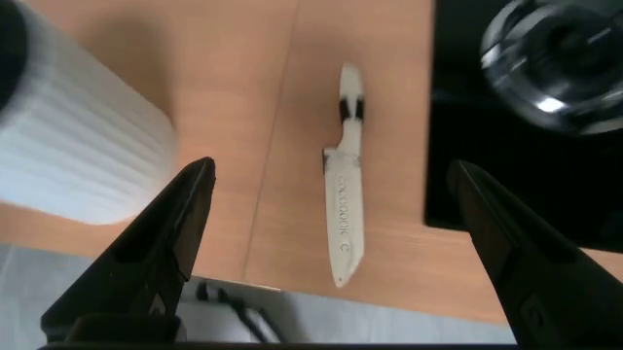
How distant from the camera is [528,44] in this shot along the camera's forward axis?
42.3 cm

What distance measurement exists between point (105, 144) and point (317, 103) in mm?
255

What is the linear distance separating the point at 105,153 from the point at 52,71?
0.267 feet

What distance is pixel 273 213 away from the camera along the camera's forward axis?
1.270ft

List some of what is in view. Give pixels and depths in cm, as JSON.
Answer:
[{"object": "holder", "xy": [78, 146], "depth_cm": 26.6}, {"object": "knife", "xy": [345, 209], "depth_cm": 37.3}]

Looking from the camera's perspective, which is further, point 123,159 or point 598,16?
point 598,16

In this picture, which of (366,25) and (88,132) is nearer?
(88,132)

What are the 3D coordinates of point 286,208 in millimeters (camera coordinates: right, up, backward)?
(-27, -41, -389)

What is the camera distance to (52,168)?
25.8cm

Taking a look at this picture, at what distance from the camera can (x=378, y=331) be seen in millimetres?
1063

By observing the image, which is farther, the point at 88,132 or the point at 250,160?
the point at 250,160

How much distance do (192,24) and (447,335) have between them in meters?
1.13

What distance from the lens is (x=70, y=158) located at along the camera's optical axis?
265 millimetres

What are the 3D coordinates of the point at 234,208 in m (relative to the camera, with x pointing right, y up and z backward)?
(-0.092, -0.042, -0.392)

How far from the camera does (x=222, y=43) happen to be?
0.47 meters

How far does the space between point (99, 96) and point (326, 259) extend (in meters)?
0.28

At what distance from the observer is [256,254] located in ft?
1.22

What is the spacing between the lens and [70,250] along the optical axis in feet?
1.27
